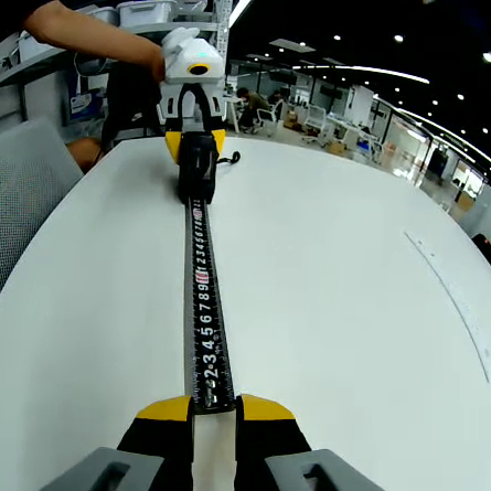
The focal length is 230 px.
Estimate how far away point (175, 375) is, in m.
0.135
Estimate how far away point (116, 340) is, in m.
0.146
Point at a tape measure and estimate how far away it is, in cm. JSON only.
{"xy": [211, 377], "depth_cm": 12.6}
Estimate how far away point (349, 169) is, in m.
0.502
